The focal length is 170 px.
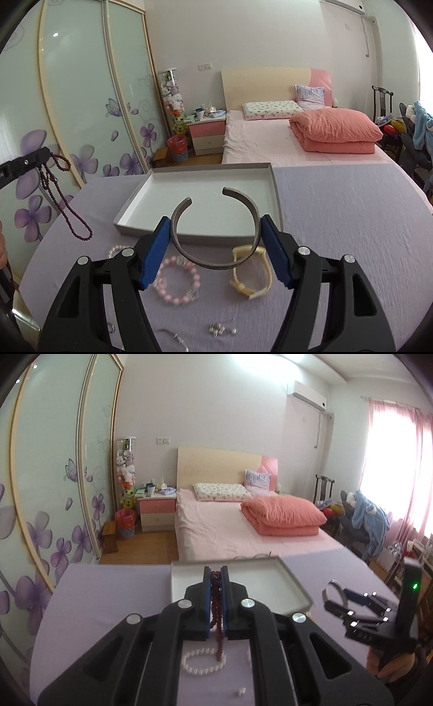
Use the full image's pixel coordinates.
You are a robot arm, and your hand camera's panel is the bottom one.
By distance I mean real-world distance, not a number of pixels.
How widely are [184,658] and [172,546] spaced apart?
5.224 ft

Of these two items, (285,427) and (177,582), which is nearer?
(177,582)

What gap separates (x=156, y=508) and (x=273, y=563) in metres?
1.674

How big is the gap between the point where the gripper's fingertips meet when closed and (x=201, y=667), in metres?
0.227

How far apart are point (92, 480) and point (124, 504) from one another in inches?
25.58

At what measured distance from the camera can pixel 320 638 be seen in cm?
4.6

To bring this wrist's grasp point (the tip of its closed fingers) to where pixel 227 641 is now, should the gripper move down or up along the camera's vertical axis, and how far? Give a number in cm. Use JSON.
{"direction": "down", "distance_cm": 18.3}

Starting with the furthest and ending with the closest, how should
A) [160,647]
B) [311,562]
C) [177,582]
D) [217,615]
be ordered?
[311,562] > [177,582] > [217,615] > [160,647]

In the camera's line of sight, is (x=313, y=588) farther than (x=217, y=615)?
Yes

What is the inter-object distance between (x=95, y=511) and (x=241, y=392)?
7.795 ft

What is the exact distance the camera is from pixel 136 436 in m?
1.685

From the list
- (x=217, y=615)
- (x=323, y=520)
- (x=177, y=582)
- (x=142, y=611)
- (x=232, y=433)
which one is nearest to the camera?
(x=217, y=615)

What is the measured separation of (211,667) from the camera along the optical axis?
0.222 metres

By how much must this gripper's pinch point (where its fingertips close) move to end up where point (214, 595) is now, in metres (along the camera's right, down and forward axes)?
(-0.001, 0.015, -0.010)

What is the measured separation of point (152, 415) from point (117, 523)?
4.624 feet

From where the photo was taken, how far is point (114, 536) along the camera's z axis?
147.9 centimetres

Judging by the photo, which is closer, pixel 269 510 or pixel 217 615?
pixel 217 615

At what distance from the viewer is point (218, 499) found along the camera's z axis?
1.841 m

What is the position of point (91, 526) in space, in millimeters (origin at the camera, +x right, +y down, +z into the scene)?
(-1171, -42, 1239)

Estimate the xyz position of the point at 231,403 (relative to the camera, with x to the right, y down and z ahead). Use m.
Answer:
(0.212, -1.722, 1.765)

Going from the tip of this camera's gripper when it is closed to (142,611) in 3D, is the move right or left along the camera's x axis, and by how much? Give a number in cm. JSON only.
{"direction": "left", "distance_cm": 16.2}

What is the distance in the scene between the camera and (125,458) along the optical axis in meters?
1.619

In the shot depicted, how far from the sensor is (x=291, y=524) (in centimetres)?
126.4

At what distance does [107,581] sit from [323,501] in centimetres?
275.3

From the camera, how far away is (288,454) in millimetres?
2328

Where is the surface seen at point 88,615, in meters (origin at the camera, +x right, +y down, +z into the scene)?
(-0.290, 0.192, 0.258)

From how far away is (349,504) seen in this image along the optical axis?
5.236ft
